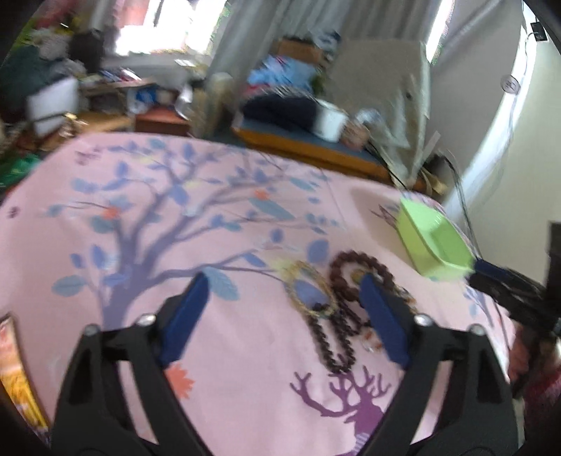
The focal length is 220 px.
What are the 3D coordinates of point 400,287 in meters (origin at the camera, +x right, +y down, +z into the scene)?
(0.165, 0.093, 0.267)

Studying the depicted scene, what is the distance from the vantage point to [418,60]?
36.2cm

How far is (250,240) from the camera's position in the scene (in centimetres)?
25.4

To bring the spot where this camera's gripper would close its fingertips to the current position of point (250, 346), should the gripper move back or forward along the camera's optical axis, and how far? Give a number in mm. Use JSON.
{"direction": "forward", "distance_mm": 32}

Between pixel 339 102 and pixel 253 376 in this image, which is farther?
pixel 339 102

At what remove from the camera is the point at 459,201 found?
1.895 feet

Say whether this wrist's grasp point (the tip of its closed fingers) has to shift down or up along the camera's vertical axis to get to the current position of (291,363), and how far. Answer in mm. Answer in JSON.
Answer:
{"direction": "down", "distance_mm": 90}

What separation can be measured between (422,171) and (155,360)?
0.772m

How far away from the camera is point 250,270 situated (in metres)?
0.223

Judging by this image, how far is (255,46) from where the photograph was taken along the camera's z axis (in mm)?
1092

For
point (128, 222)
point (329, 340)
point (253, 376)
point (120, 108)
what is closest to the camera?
point (253, 376)

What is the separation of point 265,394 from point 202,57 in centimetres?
171.3

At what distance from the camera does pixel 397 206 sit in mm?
470

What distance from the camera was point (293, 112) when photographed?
0.465 meters

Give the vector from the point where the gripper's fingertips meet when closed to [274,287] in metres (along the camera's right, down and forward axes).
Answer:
(-0.010, 0.033, 0.086)

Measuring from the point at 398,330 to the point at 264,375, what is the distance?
0.432ft

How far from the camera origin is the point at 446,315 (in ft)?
0.804

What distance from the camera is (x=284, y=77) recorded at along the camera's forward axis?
86.1cm

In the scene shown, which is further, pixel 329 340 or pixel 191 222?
pixel 191 222

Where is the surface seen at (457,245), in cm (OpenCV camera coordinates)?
(37.0, 5.1, 35.2)

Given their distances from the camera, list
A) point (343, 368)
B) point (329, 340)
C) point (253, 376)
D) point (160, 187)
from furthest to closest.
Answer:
point (160, 187)
point (329, 340)
point (343, 368)
point (253, 376)

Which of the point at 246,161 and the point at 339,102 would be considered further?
the point at 339,102

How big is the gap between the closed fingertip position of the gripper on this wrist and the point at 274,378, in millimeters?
98

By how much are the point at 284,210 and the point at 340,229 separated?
0.092m

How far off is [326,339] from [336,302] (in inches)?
1.80

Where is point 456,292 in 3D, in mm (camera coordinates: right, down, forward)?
(324, 132, 294)

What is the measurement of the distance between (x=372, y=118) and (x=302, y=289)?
0.516 metres
